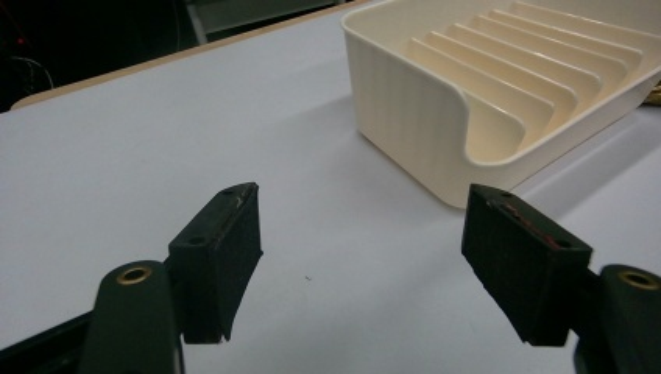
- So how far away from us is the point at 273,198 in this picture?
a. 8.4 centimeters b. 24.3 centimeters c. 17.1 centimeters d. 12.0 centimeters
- b.
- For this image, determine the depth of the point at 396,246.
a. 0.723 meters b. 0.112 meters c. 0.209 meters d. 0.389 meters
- c.
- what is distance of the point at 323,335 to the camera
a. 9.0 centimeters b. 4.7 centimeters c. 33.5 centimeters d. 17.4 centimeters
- d.
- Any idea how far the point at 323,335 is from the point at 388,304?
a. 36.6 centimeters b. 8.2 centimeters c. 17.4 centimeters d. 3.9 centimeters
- d.
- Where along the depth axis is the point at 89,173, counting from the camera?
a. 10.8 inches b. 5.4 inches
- a.
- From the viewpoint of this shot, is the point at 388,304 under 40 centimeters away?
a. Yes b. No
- a.
